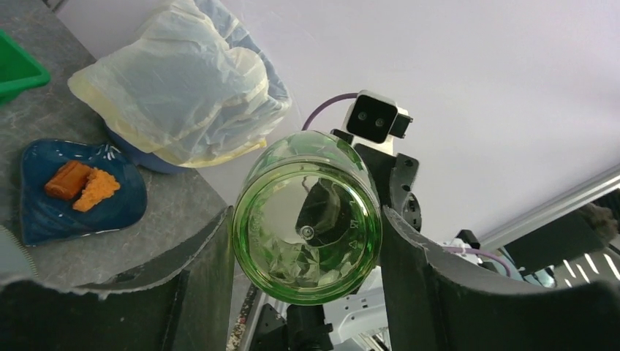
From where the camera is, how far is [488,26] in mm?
622

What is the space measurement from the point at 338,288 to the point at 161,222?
496 millimetres

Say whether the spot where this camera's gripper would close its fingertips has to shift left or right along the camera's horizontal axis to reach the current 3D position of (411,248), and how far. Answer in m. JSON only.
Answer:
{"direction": "right", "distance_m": 0.032}

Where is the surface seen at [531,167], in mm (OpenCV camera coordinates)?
(498, -20, 719)

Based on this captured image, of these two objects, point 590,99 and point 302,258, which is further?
point 590,99

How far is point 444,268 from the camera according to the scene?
82 millimetres

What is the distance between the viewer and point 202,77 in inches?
16.54

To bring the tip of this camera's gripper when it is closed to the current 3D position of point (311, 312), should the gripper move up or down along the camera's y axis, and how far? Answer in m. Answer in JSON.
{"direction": "down", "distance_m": 0.203}

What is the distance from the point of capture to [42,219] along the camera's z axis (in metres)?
0.368

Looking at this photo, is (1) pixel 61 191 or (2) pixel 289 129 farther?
(2) pixel 289 129

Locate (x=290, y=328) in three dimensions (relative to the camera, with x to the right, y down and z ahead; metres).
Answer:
(-0.039, 0.248, 0.509)

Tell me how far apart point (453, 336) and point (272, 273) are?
77 mm

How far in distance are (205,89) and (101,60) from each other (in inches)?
5.46

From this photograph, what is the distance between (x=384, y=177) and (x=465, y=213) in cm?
58.8

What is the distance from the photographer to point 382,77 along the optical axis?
66.8cm

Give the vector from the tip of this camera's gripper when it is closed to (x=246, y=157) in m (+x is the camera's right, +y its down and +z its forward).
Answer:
(-0.160, -0.062, 0.592)

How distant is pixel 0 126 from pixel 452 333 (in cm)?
56.4

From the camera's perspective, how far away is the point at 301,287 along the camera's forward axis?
129 millimetres

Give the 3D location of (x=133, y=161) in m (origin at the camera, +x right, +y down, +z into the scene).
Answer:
(-0.318, -0.025, 0.548)

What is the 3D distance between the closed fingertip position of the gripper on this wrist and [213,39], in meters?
0.366

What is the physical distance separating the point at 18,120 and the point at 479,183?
2.825ft

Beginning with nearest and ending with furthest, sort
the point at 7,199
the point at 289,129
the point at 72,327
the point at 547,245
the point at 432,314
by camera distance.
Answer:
the point at 72,327, the point at 432,314, the point at 7,199, the point at 289,129, the point at 547,245

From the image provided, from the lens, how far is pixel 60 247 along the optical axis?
0.383 meters

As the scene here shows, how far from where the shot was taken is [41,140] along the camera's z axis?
408 mm

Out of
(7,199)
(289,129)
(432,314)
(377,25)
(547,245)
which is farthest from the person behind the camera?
(547,245)

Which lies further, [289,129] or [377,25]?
[289,129]

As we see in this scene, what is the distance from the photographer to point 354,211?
129 millimetres
